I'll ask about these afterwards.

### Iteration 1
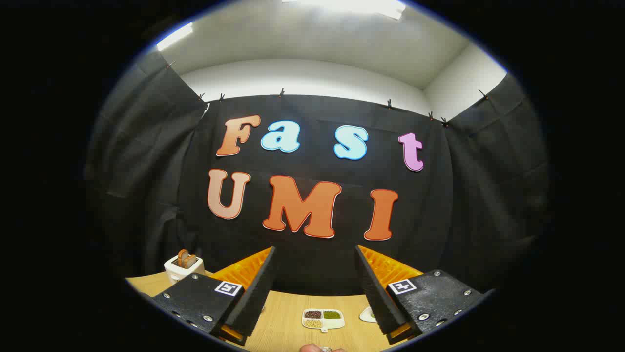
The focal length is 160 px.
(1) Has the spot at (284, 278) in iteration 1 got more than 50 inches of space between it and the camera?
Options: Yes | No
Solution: No

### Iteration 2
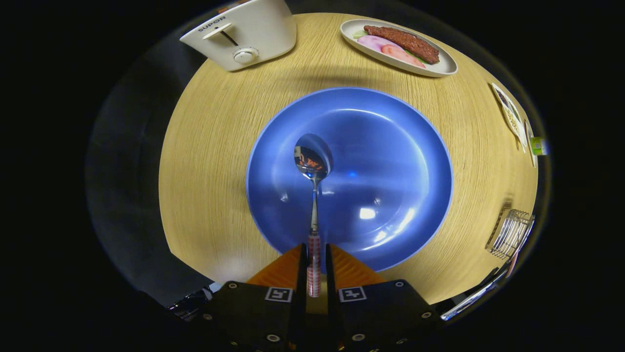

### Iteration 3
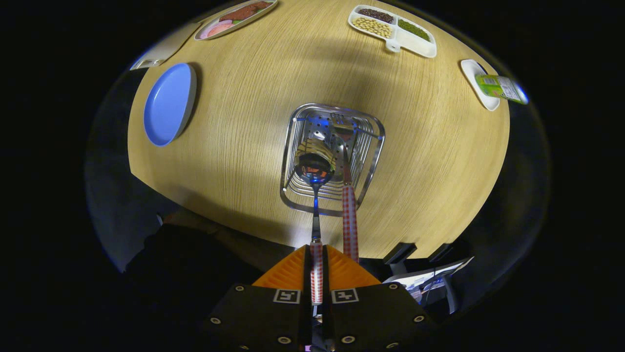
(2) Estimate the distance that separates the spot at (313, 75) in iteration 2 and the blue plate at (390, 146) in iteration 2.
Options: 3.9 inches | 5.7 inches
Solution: 5.7 inches

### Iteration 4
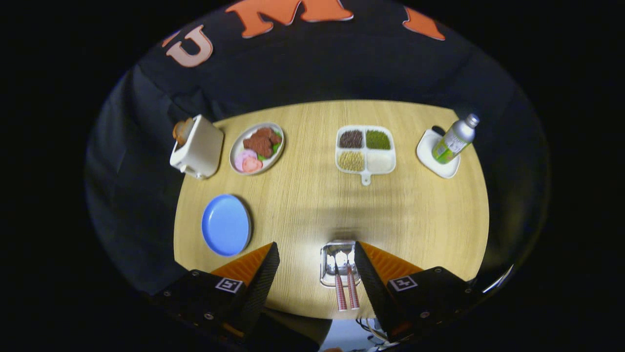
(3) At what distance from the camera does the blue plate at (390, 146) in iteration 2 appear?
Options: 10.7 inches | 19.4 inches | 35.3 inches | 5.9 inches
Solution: 5.9 inches
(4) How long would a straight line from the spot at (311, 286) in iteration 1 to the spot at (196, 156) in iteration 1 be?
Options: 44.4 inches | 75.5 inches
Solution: 44.4 inches
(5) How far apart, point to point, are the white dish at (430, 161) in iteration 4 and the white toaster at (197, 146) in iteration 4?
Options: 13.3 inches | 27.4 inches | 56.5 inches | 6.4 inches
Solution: 27.4 inches
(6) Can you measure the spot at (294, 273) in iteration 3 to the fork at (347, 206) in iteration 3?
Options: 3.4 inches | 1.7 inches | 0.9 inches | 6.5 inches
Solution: 3.4 inches
